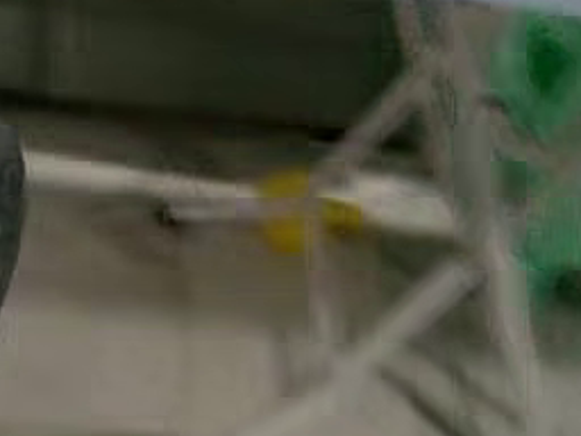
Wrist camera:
[request] How far is the point at (69, 421) from the point at (200, 425)? Measure in inches.
[reply] About 5.7 inches.
[request] So is the point at (445, 12) further from the camera than 10 inches, would you say? Return a boolean.
[reply] True
[request] Any idea how far the point at (441, 405) is from the point at (144, 409)? Measure in inches.
[reply] About 14.2 inches.
[request] I want to know how far the point at (441, 405) is from the camera. Measure in inches.
[reply] About 45.6 inches.
[request] Range to the point at (144, 409)? Measure in inches.
[reply] About 41.5 inches.
[request] What depth does the camera see the point at (200, 425) at? Measure in inches.
[reply] About 41.5 inches.
[request] How far away does the point at (500, 266) sit from the point where this was shot? Measure in inches.
[reply] About 33.4 inches.
[request] Let me know the depth of the point at (69, 421). Measure in inches.
[reply] About 40.1 inches.
